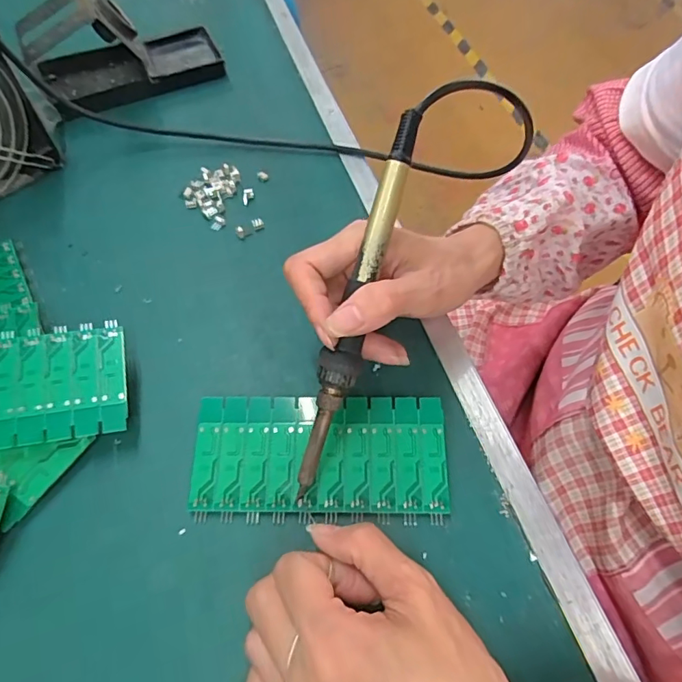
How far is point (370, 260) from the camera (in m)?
0.241
